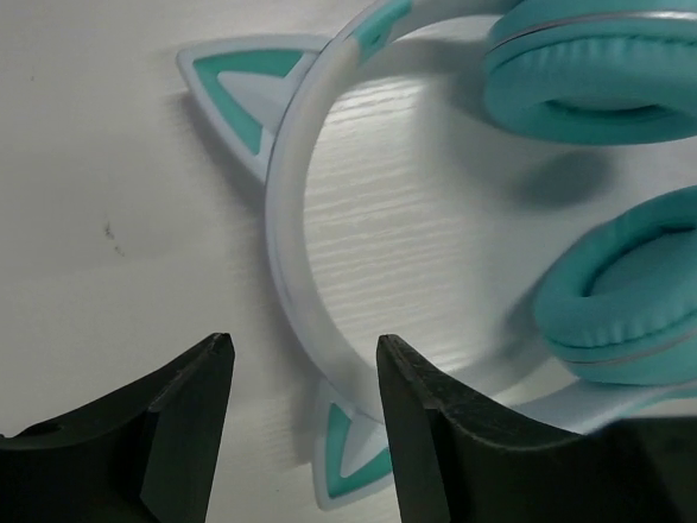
> If objects are stored in an array ordered by image column, with index 0 at the left, which gets the last index: the cat ear near (244, 80) or the headphones near (584, 71)?
the headphones
> If you cut out the headphones near (584, 71) and the cat ear near (244, 80) and pasted them in a row keeping their left-to-right order, which would be leftmost, the headphones near (584, 71) or the cat ear near (244, 80)?
the cat ear
